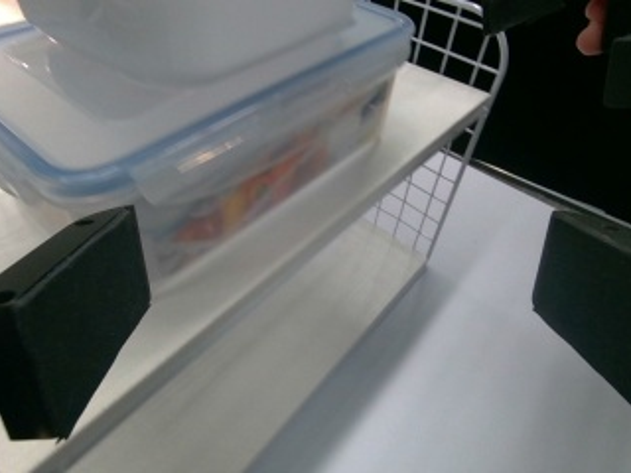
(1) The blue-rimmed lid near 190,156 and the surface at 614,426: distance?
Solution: 40.7cm
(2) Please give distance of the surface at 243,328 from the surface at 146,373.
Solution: 22.7cm
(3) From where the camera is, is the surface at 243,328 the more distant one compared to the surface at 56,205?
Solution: yes
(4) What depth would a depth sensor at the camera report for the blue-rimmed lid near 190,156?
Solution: 14.0cm
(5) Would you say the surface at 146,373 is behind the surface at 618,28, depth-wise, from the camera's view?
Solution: no
